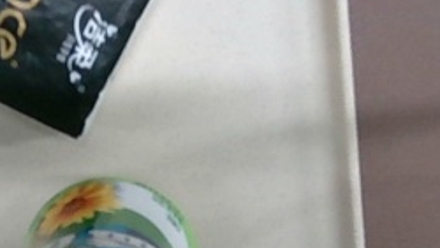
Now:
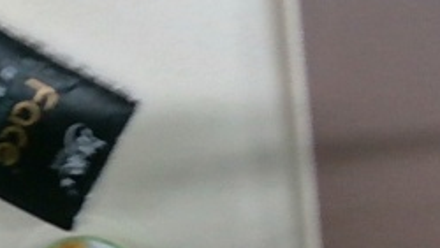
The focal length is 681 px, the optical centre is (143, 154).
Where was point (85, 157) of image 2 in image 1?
[95, 46]
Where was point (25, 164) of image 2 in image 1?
[25, 56]
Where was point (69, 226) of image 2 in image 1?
[79, 132]
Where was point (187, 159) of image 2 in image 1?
[209, 57]
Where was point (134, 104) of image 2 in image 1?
out of view
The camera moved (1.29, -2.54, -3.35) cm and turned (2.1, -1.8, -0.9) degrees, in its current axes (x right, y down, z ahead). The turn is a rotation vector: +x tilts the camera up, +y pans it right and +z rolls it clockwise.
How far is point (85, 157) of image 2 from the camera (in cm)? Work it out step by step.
In image 1: (95, 46)
Lens distortion: small
With the camera's turn undone = (95, 46) rotated by (-2.1, 1.8, 0.9) degrees = (118, 71)
Shift in y = 71 - 157 = -86 px
Pixels from centre = 71 - 154 = -83 px
Depth = (focal length · move down - pixels from centre · move ahead) / shift = (681 · (-2.54) - (-83) · (-3.35)) / (-86) = (-1729.74 - 278.05) / (-86) = -2007.79 / (-86) = 23.3 cm
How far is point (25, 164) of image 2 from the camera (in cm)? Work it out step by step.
In image 1: (25, 56)
Lens distortion: small
With the camera's turn undone = (25, 56) rotated by (-2.1, 1.8, 0.9) degrees = (49, 80)
Shift in y = 80 - 164 = -84 px
Pixels from centre = 80 - 154 = -74 px
Depth = (focal length · move down - pixels from centre · move ahead) / shift = (681 · (-2.54) - (-74) · (-3.35)) / (-84) = (-1729.74 - 247.9) / (-84) = -1977.64 / (-84) = 23.5 cm
